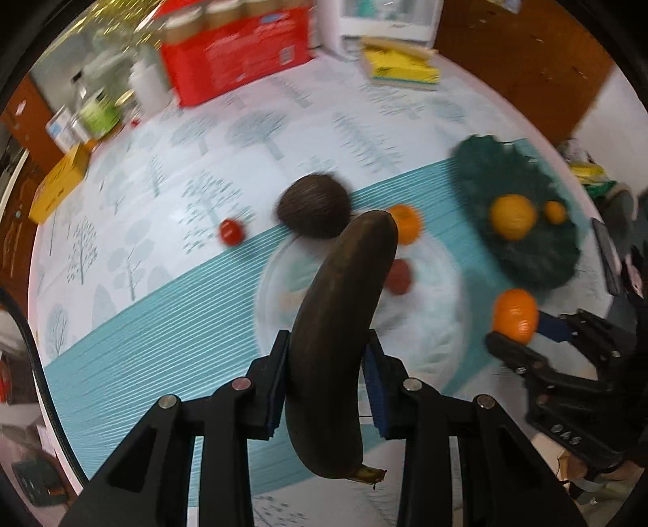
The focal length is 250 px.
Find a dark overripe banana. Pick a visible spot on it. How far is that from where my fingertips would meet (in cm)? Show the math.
Where the fingertips would meet: pixel (322, 339), depth ~ 13.1 cm
Dark overripe banana: pixel (340, 324), depth ~ 9.2 cm
Ahead = object depth - fingertip depth = 9.2 - 13.1 = -3.9 cm
Right of the fingertips ~ 0.7 cm
Down from the fingertips ~ -1.6 cm
Distance = sqrt(ahead**2 + right**2 + down**2) = sqrt((-3.9)**2 + 0.7**2 + (-1.6)**2) = 4.3 cm
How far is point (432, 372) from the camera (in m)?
0.20
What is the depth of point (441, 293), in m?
0.22
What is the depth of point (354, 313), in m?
0.10
